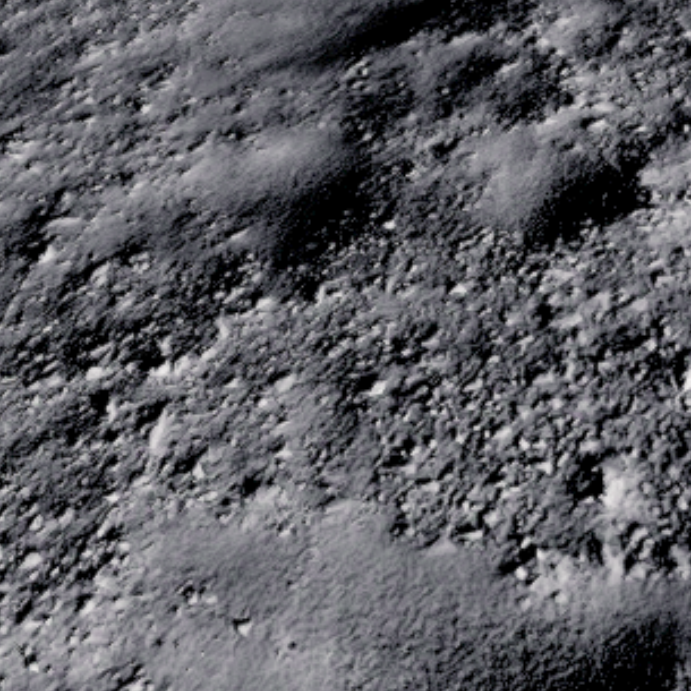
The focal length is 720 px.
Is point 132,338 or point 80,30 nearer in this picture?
point 132,338

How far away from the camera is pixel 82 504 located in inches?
101

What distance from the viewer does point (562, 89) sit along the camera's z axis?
4159mm

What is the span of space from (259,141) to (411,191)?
36.9 inches

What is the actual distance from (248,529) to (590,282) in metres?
1.75

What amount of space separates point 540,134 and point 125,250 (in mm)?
2131

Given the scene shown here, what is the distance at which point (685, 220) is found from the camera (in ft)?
11.4

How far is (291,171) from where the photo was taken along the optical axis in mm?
3840

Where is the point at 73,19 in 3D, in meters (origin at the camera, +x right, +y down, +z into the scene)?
(-2.02, -2.40, 5.17)

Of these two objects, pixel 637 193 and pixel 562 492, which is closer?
pixel 562 492

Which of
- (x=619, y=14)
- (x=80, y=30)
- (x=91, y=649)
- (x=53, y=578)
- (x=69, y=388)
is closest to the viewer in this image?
(x=91, y=649)

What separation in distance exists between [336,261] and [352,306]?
30cm

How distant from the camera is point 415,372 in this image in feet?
9.66

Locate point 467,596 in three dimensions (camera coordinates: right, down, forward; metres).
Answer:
(0.36, 0.79, 2.36)

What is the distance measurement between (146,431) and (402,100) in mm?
2441

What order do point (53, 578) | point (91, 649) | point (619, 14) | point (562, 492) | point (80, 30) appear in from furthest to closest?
1. point (80, 30)
2. point (619, 14)
3. point (562, 492)
4. point (53, 578)
5. point (91, 649)

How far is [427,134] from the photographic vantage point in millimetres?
3972

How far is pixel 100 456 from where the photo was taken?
2.70 m

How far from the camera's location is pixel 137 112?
14.1 feet

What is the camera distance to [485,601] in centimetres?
235

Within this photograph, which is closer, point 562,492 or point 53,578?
point 53,578

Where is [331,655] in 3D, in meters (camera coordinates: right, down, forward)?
(-0.06, 0.96, 2.22)

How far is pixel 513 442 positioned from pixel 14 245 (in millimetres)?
2577
